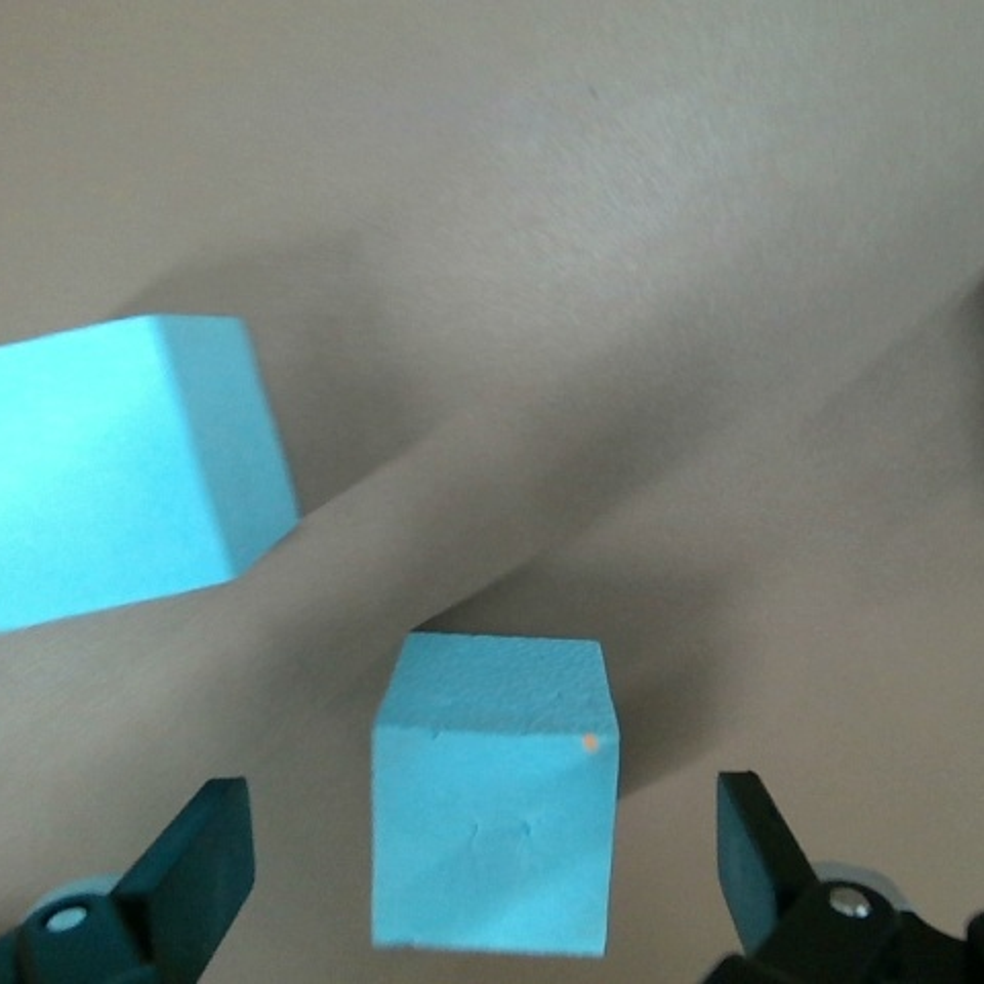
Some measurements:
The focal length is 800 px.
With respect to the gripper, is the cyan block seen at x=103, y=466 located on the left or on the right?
Going by the photo, left.
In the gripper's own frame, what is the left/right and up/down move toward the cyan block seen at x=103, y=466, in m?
Move 0.085 m left and 0.065 m up.
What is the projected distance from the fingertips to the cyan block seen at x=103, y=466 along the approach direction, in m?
It's 0.018 m.
